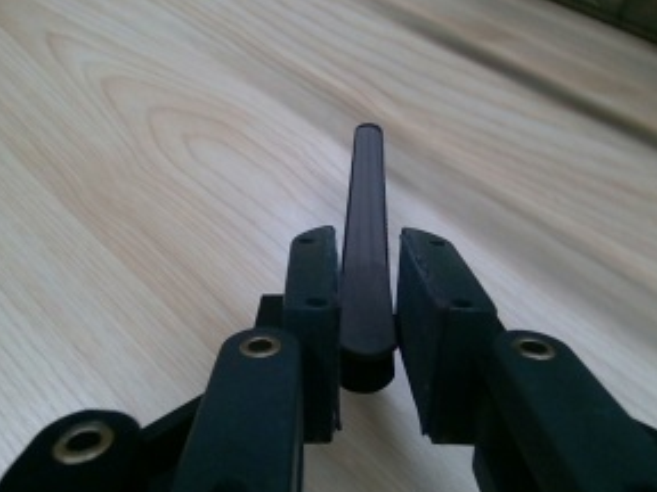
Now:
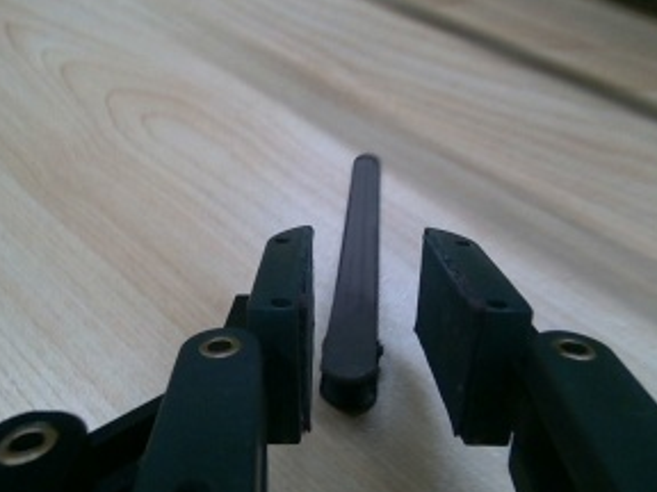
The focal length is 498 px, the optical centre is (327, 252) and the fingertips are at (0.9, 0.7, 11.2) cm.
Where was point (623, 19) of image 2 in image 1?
out of view
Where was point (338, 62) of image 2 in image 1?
[383, 93]
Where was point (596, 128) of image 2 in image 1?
[642, 177]
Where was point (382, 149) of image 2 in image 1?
[427, 185]
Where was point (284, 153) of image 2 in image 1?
[327, 184]
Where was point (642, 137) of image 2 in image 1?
out of view
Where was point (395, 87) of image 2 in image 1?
[440, 122]
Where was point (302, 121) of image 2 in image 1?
[344, 151]
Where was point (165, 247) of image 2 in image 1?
[207, 274]
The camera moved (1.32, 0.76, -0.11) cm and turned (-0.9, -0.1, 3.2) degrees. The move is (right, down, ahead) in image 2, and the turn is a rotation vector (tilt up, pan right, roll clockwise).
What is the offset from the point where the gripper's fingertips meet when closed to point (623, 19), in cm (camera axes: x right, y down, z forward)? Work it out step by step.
In image 1: out of view, so can't triangulate
Estimated depth: about 19.1 cm
Right of the camera: about 11.5 cm
Down from the camera: about -9.1 cm
From the fingertips = (right, down, depth) - fingertips = (11.5, -9.1, 19.1) - (0.9, 0.7, 11.2) = (10.6, -9.8, 7.9) cm
Between the fingers? no
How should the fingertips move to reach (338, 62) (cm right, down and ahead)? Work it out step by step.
In image 1: (383, 93)
Lens distortion: small
Without the rotation = (383, 93) rotated by (0.9, 0.1, -3.2) degrees = (375, 81)
Shift in x = 375 - 338 = 37 px
Pixels from centre = 375 - 327 = 48 px
Depth = (focal length * move right - pixels from centre * move ahead) / shift = (498 * 1.32 - 48 * (-0.11)) / 37 = (657.36 - (-5.28)) / 37 = 662.64 / 37 = 17.9 cm
Right of the camera = (x - centre x) * depth / focal length = (338 - 327) * 17.9 / 498 = 0.4 cm
Down from the camera = (y - centre y) * depth / focal length = (62 - 252) * 17.9 / 498 = -6.8 cm
From the fingertips = (right, down, depth) - fingertips = (0.4, -6.8, 17.9) - (0.9, 0.7, 11.2) = (-0.5, -7.5, 6.7) cm
Between the fingers? no
